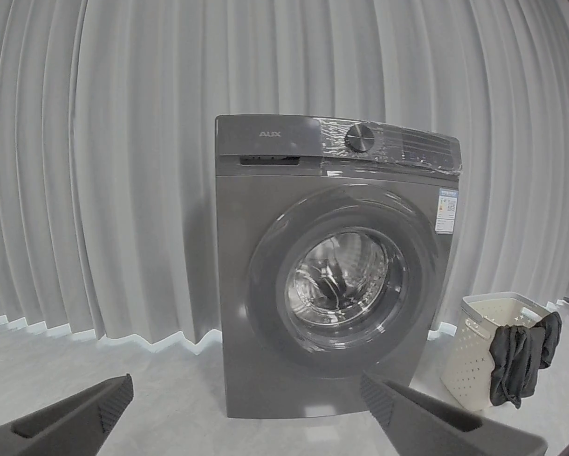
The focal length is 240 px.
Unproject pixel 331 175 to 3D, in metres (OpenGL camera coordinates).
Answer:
(0.100, 0.111, -0.514)

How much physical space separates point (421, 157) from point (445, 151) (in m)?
0.081

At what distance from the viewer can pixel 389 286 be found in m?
0.628

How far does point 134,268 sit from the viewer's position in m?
0.860

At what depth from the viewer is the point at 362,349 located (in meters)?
0.576

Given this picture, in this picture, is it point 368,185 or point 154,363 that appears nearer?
point 368,185

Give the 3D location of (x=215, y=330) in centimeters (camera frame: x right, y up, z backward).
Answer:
(-31.7, -48.7, -105.4)

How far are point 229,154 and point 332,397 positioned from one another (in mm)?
723

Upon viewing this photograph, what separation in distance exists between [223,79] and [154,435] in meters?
1.273

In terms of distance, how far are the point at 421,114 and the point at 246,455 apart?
1.392m

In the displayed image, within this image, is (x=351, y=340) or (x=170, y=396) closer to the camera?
(x=351, y=340)

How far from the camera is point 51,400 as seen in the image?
487 mm

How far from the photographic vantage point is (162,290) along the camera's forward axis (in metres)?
0.926

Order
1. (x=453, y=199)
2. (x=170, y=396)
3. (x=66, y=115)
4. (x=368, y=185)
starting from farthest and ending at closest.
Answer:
1. (x=66, y=115)
2. (x=170, y=396)
3. (x=453, y=199)
4. (x=368, y=185)

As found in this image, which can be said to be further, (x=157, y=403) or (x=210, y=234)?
(x=210, y=234)

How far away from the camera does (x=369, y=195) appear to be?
50.8cm

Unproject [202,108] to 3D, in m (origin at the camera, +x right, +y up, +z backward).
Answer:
(-0.317, 0.492, -0.906)

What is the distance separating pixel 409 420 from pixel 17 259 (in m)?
1.567

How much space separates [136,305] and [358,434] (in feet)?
3.274

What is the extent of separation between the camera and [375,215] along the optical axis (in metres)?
0.518

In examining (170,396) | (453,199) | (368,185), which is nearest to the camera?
(368,185)

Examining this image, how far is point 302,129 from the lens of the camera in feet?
1.619

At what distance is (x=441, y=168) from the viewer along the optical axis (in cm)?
54.3
